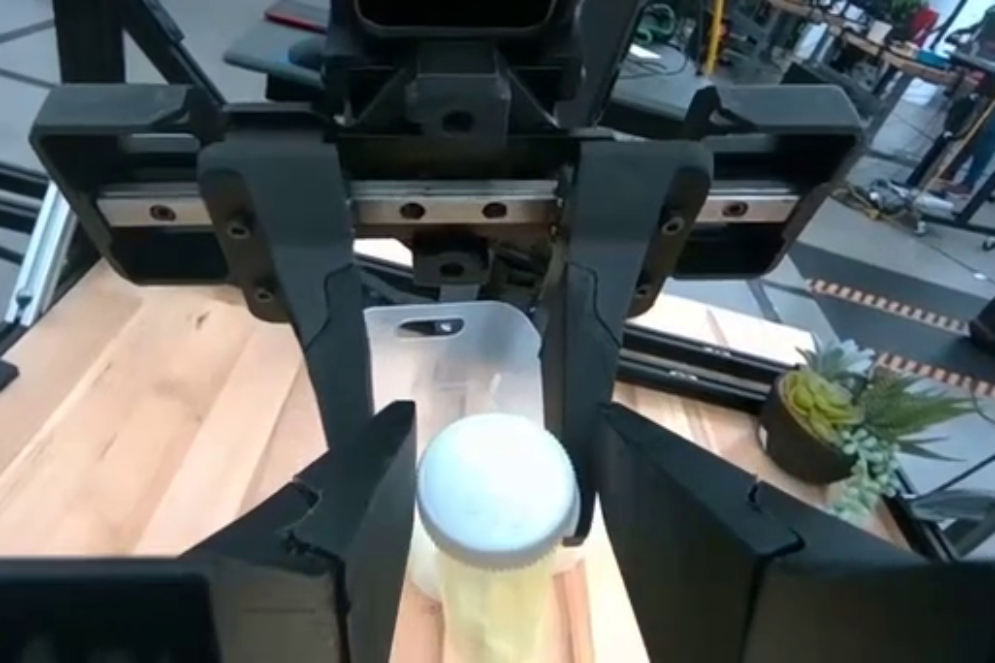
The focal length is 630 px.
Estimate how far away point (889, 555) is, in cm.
5.9
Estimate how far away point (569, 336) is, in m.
0.123
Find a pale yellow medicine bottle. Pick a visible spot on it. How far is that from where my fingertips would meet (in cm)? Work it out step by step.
Where the fingertips would meet: at (514, 424), depth ~ 10.9 cm
Pale yellow medicine bottle: at (499, 487), depth ~ 10.4 cm
Ahead = object depth - fingertip depth = 10.4 - 10.9 = -0.5 cm
Right of the fingertips ~ -0.3 cm
Down from the fingertips ~ 1.0 cm
Total distance = sqrt(ahead**2 + right**2 + down**2) = sqrt((-0.5)**2 + (-0.3)**2 + 1.0**2) = 1.2 cm
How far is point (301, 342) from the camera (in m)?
0.122
